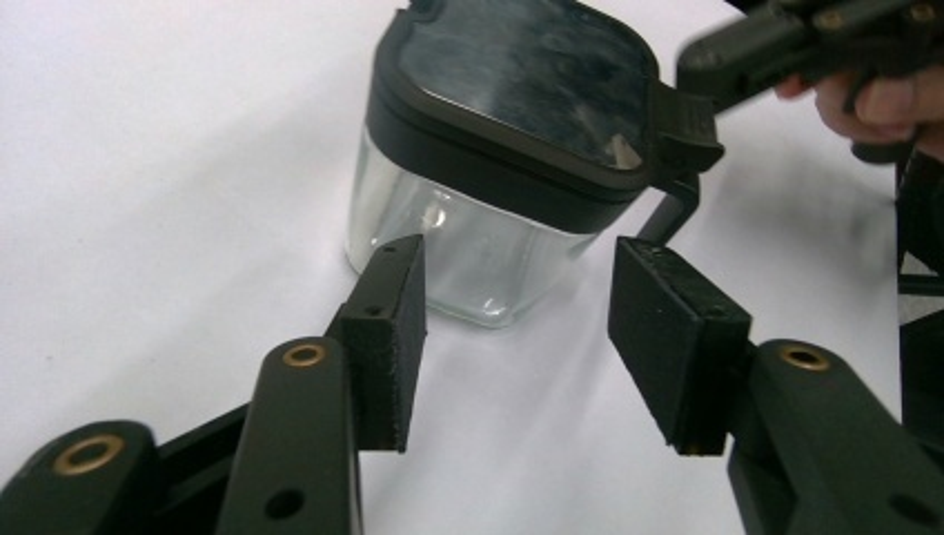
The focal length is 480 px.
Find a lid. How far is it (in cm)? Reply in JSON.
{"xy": [515, 92], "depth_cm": 11.6}
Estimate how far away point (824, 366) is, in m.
0.066
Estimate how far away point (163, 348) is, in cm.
14.2
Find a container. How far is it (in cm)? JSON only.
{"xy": [519, 141], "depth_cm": 10.8}
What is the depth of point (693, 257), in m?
0.234
